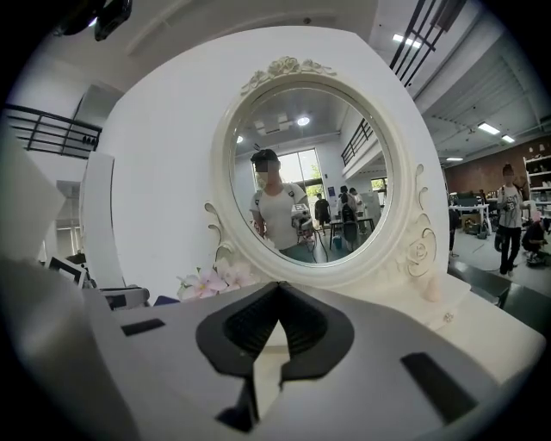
Find how much deeper pixel 263,102 is than pixel 396,211 in this image. Report lengths in mm.
Answer:
77
Find how much deeper pixel 174,245 is than pixel 219,117 in this image. Report lengths in mm.
Answer:
70
How far does the camera sit from pixel 249,256, in mm?
Answer:
319
please estimate depth for pixel 238,252
Report lengths in mm.
Answer:
330
how far is pixel 219,117 from pixel 174,245 in real life
Report lengths in mm.
Answer:
503
